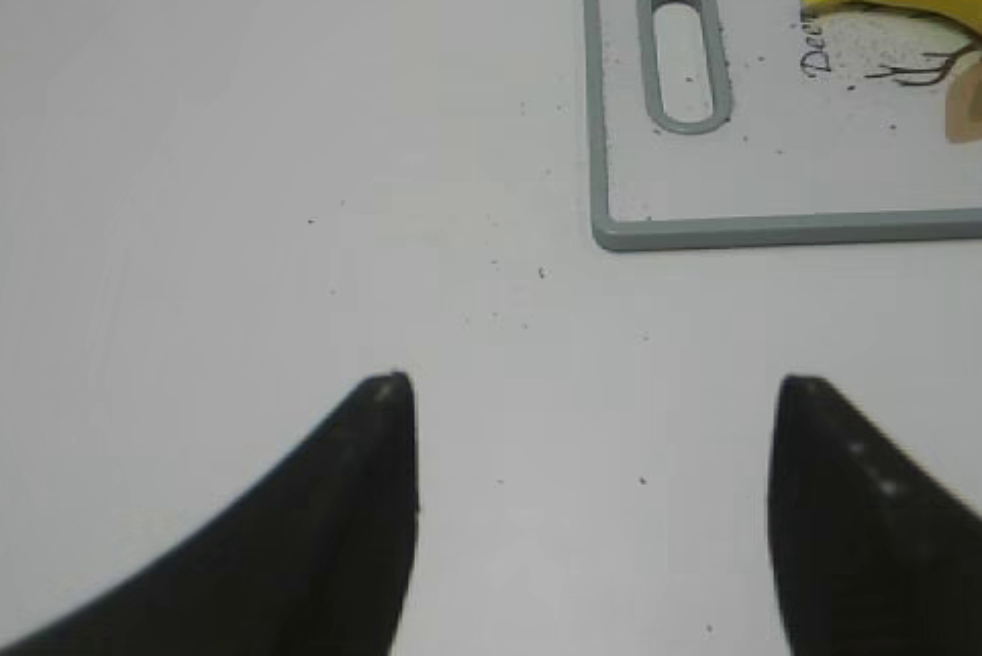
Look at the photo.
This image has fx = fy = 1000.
Q: how much further does the gripper need to advance to be level with the board seen at (838, 162)
A: The forward distance from the fingertips along the gripper's axis to the board seen at (838, 162) is 309 millimeters.
Q: To get my fingers lined up with the board seen at (838, 162), which way and how far do I move sideways?
A: Laterally, the board seen at (838, 162) lies away from the gripper tips by 109 millimeters to the right.
